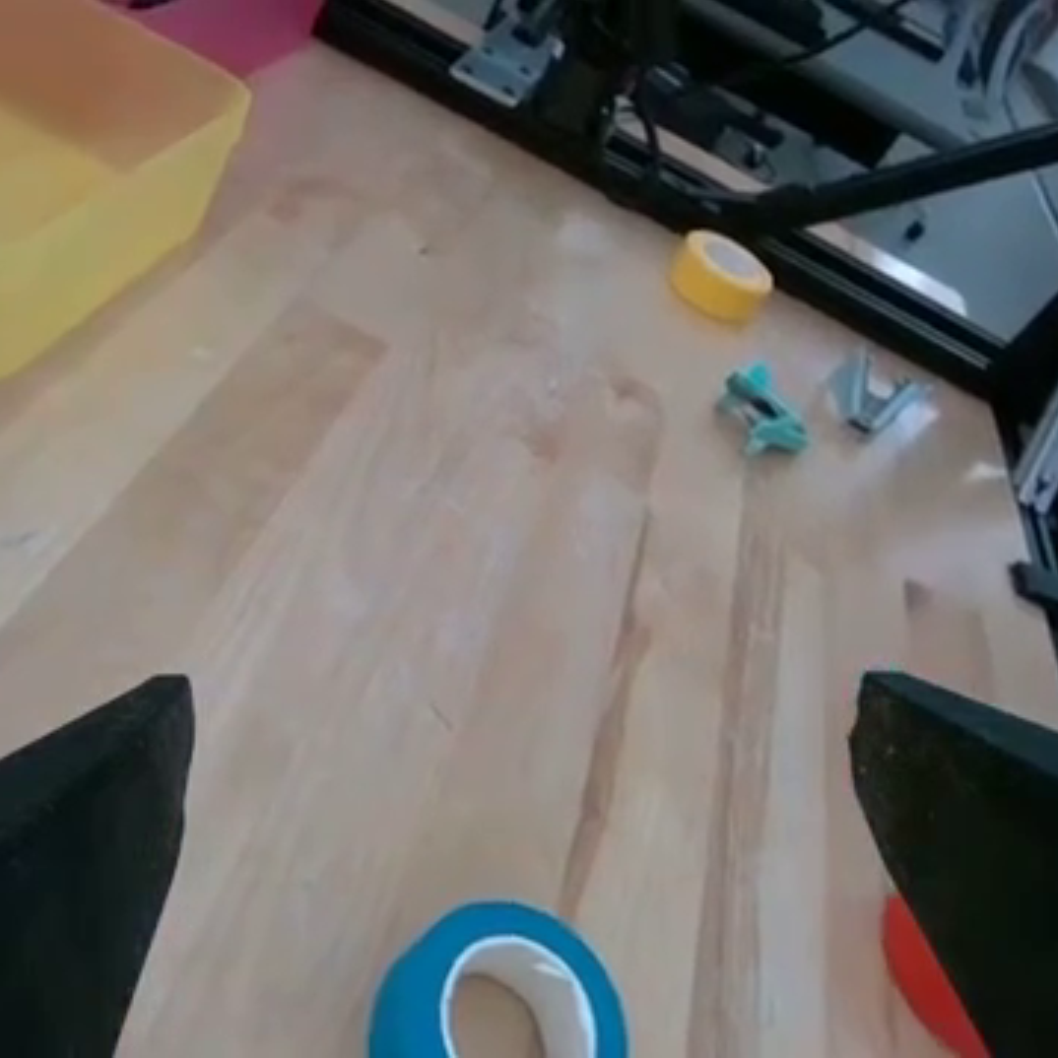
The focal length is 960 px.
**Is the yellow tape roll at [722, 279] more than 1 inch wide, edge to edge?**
yep

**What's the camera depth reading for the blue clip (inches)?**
19.6 inches

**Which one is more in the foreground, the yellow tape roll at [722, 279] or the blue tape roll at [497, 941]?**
the blue tape roll

